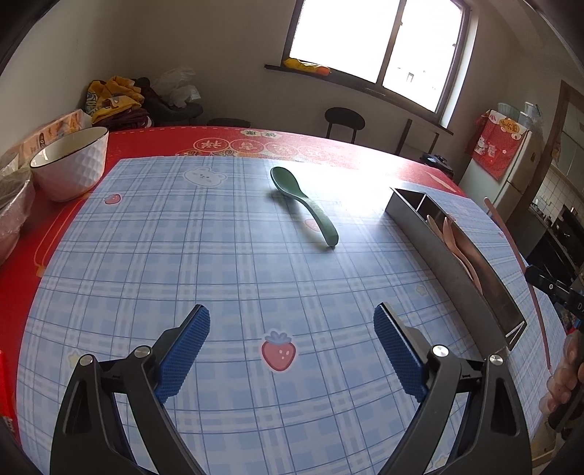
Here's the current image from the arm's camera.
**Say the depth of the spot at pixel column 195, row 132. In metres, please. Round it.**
0.44 metres

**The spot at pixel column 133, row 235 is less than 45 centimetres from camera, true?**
yes

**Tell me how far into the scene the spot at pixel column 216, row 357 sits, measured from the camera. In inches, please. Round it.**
5 inches

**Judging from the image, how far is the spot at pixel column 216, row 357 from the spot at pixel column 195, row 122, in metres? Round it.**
1.25 metres

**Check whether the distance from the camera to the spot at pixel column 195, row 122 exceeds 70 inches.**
no

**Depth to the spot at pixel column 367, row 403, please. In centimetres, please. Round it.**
12 centimetres

